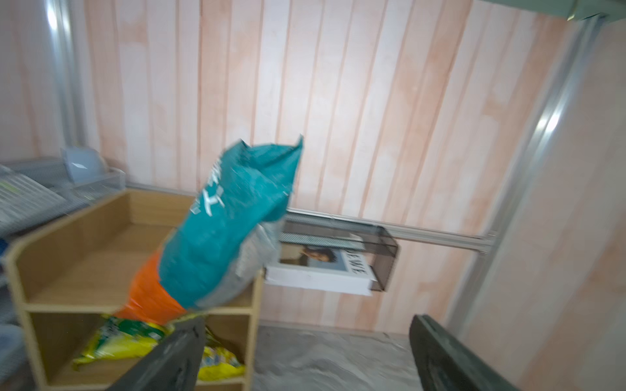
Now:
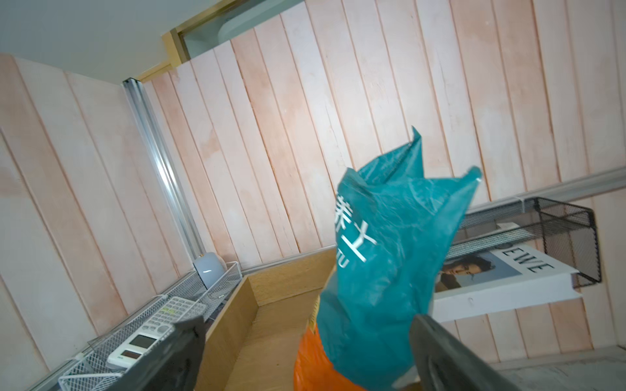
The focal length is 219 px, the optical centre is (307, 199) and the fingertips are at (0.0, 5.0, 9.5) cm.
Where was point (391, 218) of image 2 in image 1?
[235, 193]
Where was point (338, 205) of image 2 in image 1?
[215, 166]
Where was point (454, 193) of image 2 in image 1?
[270, 195]
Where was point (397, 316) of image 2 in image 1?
[208, 258]
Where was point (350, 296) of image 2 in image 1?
[188, 235]
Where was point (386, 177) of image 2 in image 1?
[268, 163]
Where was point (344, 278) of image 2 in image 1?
[191, 221]
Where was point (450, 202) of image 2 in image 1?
[266, 200]
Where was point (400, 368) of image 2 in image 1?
[201, 293]
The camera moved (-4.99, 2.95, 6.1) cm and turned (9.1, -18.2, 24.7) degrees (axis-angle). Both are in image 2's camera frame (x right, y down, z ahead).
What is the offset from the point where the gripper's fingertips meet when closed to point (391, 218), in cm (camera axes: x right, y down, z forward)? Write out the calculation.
Same point in image 1: (235, 193)
Lens distortion: small
Without the rotation = (235, 193) rotated by (-9.1, 18.2, -24.7) degrees = (316, 242)
Shift in x = 316 - 391 = -75 px
Pixels from centre = 316 - 307 = 9 px
Depth = (focal length * move right - pixels from centre * move ahead) / shift = (219 * (-4.99) - 9 * 6.1) / (-75) = (-1092.81 - 54.9) / (-75) = -1147.71 / (-75) = 15.3 cm
Right of the camera = (x - centre x) * depth / focal length = (391 - 307) * 15.3 / 219 = 5.9 cm
Down from the camera = (y - centre y) * depth / focal length = (218 - 199) * 15.3 / 219 = 1.3 cm
From the fingertips = (right, down, depth) - fingertips = (5.9, 1.3, 15.3) - (0.0, 5.0, 9.5) = (5.9, -3.7, 5.8) cm
Is that point where the fingertips would close? no
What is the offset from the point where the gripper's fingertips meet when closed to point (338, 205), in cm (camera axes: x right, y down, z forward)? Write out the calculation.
Same point in image 1: (215, 166)
Lens distortion: small
Without the rotation = (215, 166) rotated by (-9.1, 18.2, -24.7) degrees = (290, 225)
Shift in x = 290 - 338 = -48 px
Pixels from centre = 290 - 307 = -17 px
Depth = (focal length * move right - pixels from centre * move ahead) / shift = (219 * (-4.99) - (-17) * 6.1) / (-48) = (-1092.81 - (-103.7)) / (-48) = -989.11 / (-48) = 20.6 cm
Right of the camera = (x - centre x) * depth / focal length = (338 - 307) * 20.6 / 219 = 2.9 cm
Down from the camera = (y - centre y) * depth / focal length = (205 - 199) * 20.6 / 219 = 0.6 cm
From the fingertips = (right, down, depth) - fingertips = (2.9, 0.6, 20.6) - (0.0, 5.0, 9.5) = (2.9, -4.4, 11.1) cm
Is that point where the fingertips would close? no
